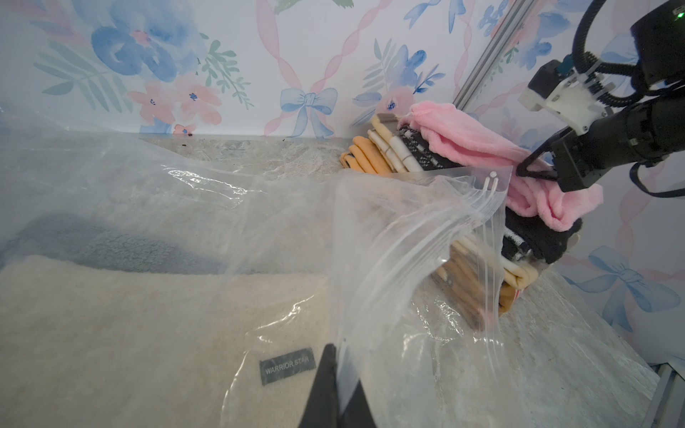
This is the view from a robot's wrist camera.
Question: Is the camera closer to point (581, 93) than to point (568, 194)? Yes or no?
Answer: Yes

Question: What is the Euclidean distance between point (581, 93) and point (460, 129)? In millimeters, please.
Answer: 171 millimeters

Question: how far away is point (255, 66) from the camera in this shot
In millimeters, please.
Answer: 464 millimeters

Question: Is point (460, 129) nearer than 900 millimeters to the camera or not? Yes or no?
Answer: Yes

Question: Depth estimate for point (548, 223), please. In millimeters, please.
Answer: 351 millimeters

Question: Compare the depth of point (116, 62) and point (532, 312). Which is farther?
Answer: Point (532, 312)

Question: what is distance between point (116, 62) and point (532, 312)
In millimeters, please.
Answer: 826 millimeters

